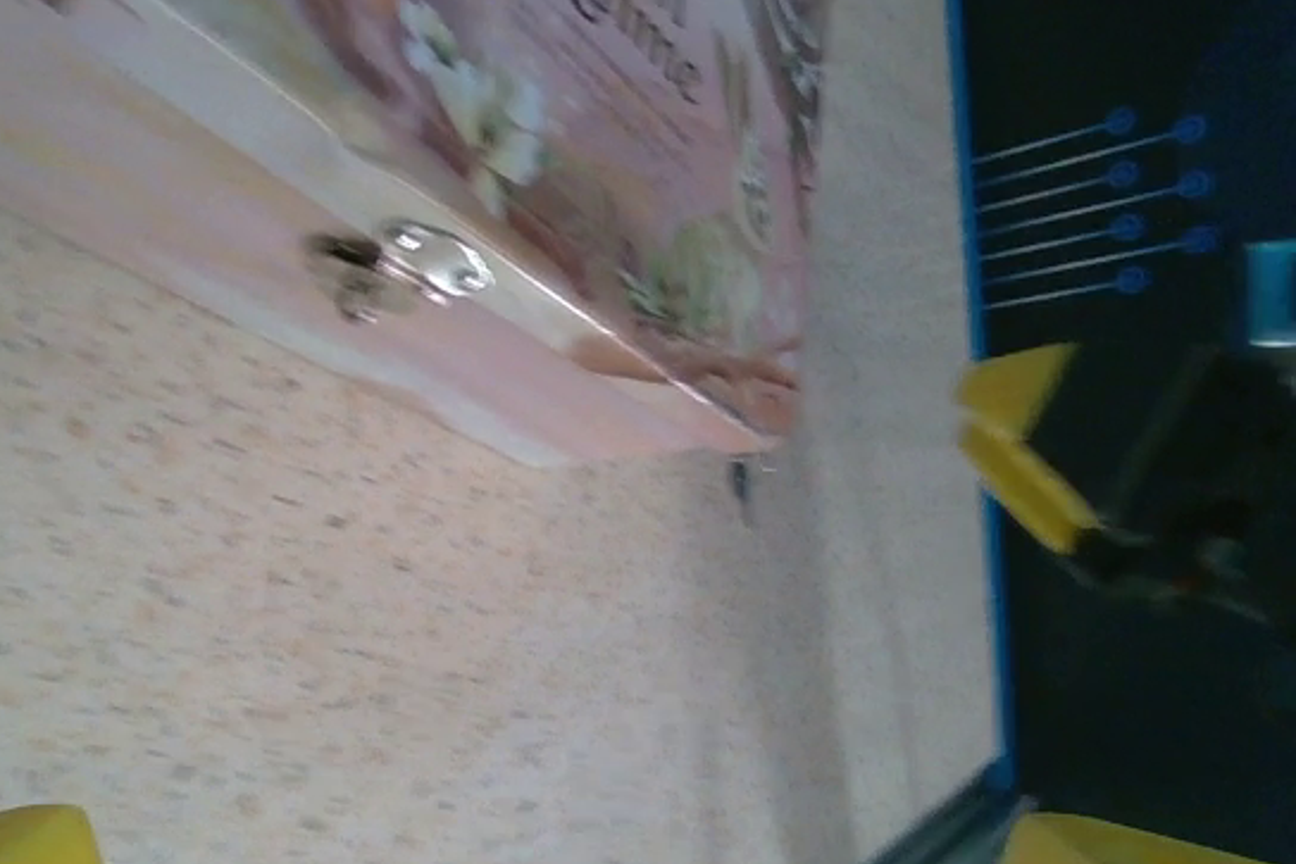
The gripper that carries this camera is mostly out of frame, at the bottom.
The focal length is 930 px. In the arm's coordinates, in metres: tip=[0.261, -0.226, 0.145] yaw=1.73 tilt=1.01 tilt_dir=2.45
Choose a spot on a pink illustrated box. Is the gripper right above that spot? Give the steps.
Pink illustrated box: pixel (558, 91)
Spot straight below the gripper: (27, 744)
Error right in the image ≈ 0.057 m
Error up in the image ≈ 0.128 m
Image right, in the arm's axes = (cos(yaw), sin(yaw)) = (cos(1.73), sin(1.73)) = (-0.159, 0.987)
Image up, in the arm's axes = (-sin(yaw), cos(yaw)) = (-0.987, -0.159)
Move = error right * image right + error up * image up = 0.057 * (-0.159, 0.987) + 0.128 * (-0.987, -0.159) = (-0.135, 0.036) m
Target = tip + move = (0.261, -0.226) + (-0.135, 0.036) = (0.126, -0.190) m
Distance to move = sqrt((-0.135)^2 + 0.036^2) = 0.140 m
Lined up (within 0.02 m)? 0.140 >= 0.02, so no
